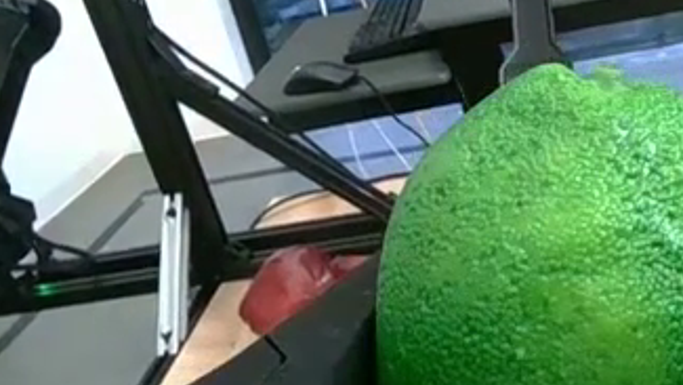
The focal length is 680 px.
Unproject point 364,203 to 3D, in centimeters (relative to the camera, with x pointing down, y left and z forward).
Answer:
(1.0, -2.5, 68.1)

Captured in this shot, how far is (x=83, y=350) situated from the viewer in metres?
2.357

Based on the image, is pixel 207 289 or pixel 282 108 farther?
pixel 282 108

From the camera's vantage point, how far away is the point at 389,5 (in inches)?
52.19

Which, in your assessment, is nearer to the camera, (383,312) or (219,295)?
(383,312)

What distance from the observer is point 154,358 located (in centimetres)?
65.6

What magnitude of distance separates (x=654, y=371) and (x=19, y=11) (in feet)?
2.961

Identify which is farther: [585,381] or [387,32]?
[387,32]

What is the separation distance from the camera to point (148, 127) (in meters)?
0.674

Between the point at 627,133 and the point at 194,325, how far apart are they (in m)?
0.646

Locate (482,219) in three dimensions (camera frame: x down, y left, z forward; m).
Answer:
(0.003, -0.016, 0.075)

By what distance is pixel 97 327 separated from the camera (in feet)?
8.092

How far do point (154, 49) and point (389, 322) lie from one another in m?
0.606

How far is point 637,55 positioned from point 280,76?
259.5 cm

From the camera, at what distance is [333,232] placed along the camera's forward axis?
726 mm

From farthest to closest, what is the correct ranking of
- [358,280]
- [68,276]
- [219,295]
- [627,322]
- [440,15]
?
[440,15], [68,276], [219,295], [358,280], [627,322]

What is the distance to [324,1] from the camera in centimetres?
358.0

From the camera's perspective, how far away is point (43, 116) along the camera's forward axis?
320.6 cm

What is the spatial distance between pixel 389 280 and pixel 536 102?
0.028 meters

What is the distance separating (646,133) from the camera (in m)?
0.074

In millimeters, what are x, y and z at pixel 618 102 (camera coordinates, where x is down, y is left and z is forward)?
(-11, -33, 77)

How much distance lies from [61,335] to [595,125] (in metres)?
2.617

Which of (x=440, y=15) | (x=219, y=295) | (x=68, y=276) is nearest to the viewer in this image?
(x=219, y=295)
